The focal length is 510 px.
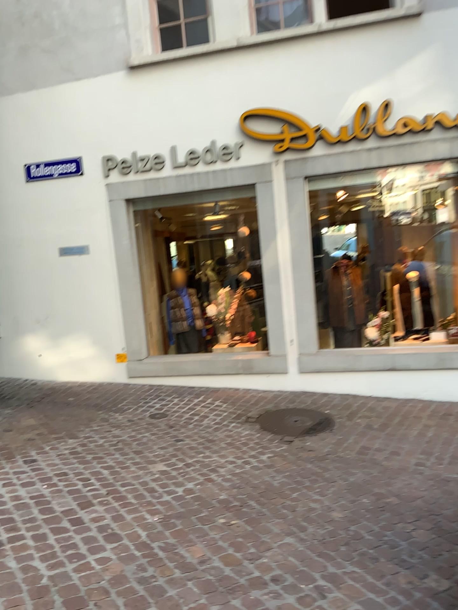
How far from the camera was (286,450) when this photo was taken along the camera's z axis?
13.1ft

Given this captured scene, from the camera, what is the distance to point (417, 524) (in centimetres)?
285

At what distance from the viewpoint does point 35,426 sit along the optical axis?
14.5 ft

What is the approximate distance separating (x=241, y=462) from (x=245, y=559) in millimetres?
1275

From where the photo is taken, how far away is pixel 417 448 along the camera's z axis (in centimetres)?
403

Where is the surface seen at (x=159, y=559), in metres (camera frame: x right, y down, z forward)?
(-0.34, 1.24, 2.44)

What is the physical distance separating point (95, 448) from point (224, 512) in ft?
4.69

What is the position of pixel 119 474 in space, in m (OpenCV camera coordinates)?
(-0.75, 1.16, 3.45)

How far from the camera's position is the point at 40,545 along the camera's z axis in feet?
8.29

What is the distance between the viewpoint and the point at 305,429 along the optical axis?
4.53 metres

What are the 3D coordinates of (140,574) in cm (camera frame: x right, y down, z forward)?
(-41, 125, 233)

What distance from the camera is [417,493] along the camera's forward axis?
325 centimetres

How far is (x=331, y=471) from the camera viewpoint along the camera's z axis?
3.58 meters

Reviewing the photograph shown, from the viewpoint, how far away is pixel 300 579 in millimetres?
2328
